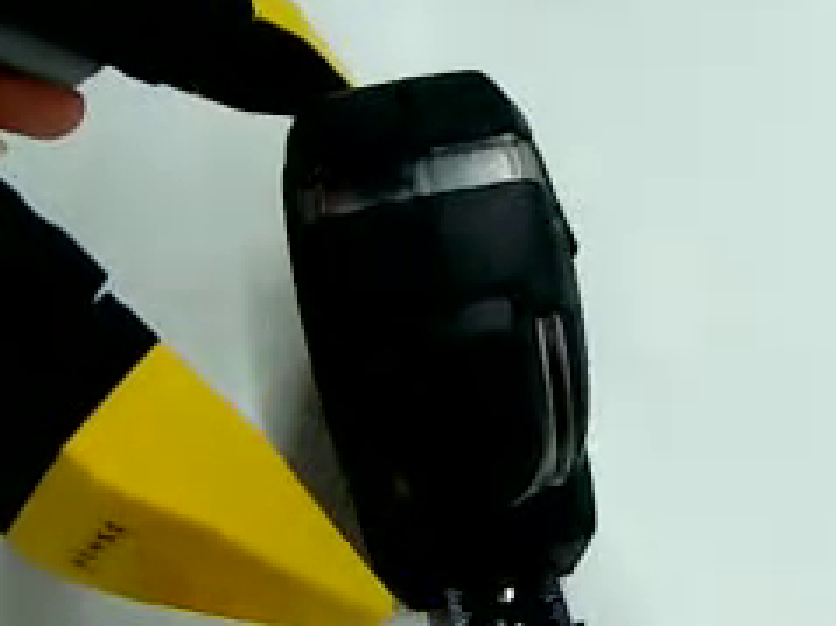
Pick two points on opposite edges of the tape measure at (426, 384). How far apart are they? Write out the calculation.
True size ≈ 4.2 cm
Edge pixels: (327, 405), (581, 352)
Size in pixels = √((581 - 327)² + (405 - 352)²) = 259 px
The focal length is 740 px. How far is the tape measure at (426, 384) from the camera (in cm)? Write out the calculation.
Distance = focal length × true size / size in pixels = 740 × 4.2 / 259 = 12.0 cm
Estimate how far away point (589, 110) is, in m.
0.255
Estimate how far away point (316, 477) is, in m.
0.172
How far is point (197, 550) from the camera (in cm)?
7.9
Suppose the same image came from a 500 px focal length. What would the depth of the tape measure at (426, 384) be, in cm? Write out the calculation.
Distance = focal length × true size / size in pixels = 500 × 4.2 / 259 = 8.1 cm
